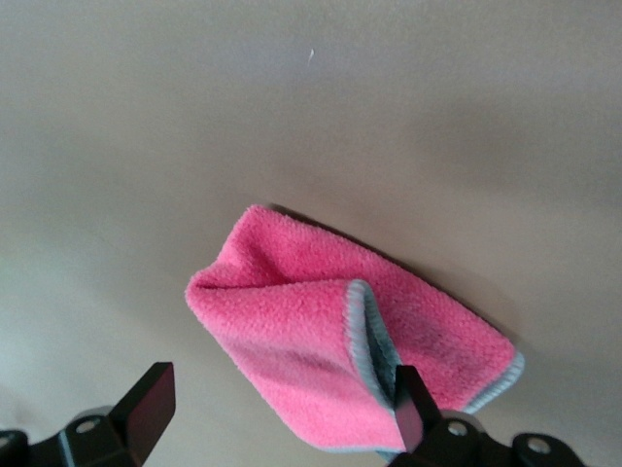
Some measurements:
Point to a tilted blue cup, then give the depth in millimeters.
I don't see any tilted blue cup in this image.
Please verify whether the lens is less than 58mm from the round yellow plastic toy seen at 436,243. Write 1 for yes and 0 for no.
No round yellow plastic toy in view, so I can't say.
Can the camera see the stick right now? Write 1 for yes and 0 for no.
0
